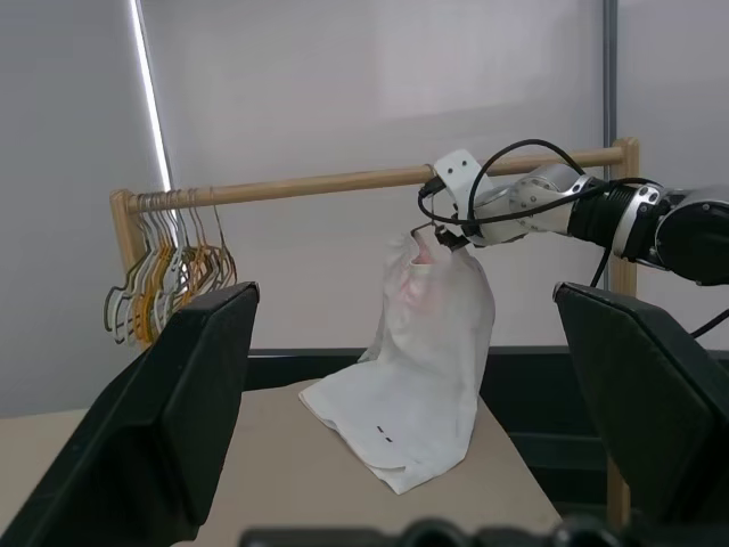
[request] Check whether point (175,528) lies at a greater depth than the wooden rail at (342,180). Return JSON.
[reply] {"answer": false}
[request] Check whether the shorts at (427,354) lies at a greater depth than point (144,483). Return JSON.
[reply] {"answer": true}
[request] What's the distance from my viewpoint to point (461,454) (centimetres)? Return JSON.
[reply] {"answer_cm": 51.4}
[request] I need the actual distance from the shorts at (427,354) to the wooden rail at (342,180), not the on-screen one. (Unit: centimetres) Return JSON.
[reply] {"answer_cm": 29.8}
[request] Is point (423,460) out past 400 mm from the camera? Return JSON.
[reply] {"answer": true}
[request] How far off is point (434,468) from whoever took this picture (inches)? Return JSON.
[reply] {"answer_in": 19.7}
